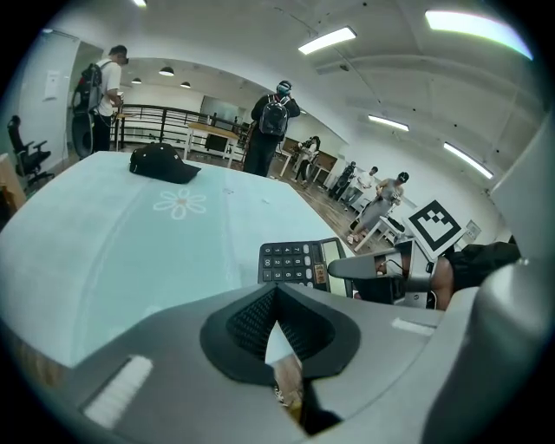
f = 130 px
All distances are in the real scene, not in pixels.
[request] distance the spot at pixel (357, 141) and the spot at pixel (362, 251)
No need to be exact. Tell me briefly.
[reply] 4.3 metres
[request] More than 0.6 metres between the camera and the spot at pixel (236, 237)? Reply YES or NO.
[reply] NO.
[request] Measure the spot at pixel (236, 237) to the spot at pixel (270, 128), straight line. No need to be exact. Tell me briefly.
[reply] The distance is about 1.6 metres.
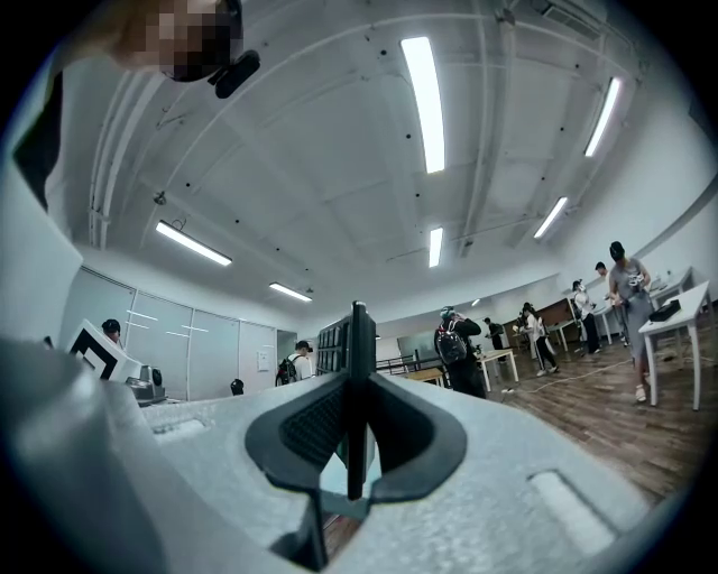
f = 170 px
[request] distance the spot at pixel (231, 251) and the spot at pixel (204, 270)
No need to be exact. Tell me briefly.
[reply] 0.7 metres
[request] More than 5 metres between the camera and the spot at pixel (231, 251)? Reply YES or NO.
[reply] NO.
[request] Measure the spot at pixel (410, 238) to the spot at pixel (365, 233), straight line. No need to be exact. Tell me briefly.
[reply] The distance is about 1.0 metres.
